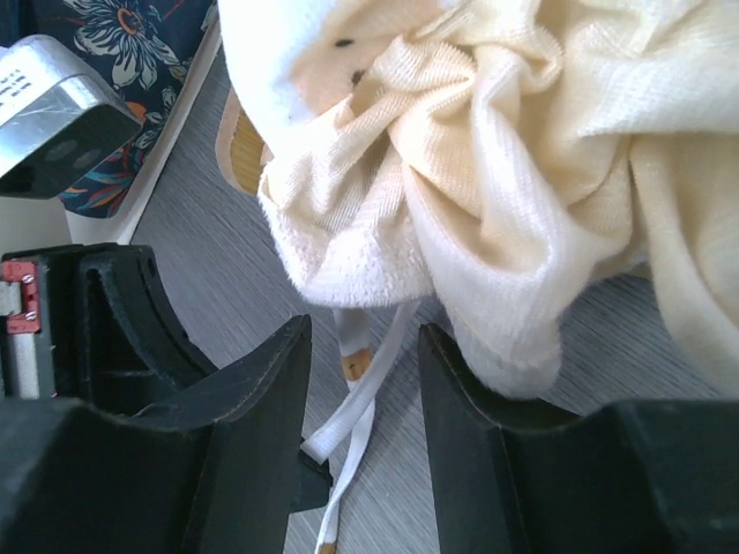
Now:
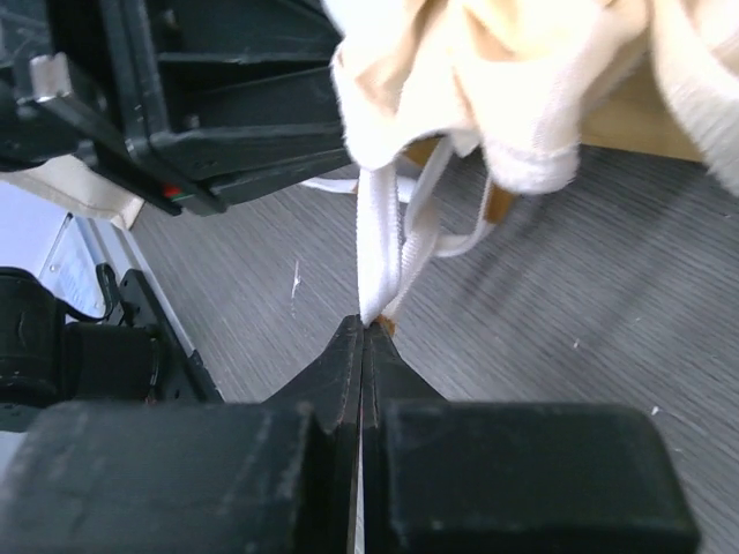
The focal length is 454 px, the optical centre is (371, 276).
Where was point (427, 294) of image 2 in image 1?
hidden
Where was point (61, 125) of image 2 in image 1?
moved
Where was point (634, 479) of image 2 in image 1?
on the gripper
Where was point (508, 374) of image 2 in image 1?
hidden
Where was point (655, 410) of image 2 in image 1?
hidden
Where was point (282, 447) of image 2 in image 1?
on the gripper
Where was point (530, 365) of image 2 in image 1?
hidden
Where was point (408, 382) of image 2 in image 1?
on the gripper
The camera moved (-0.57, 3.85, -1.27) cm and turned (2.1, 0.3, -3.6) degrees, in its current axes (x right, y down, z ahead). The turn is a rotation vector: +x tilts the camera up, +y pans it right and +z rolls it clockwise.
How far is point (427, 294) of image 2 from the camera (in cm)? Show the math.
Match in image 1: hidden, so can't triangulate
Estimated depth ≈ 22.3 cm
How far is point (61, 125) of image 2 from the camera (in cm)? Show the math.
Match in image 1: it moved, so can't triangulate
Estimated depth ≈ 9.8 cm
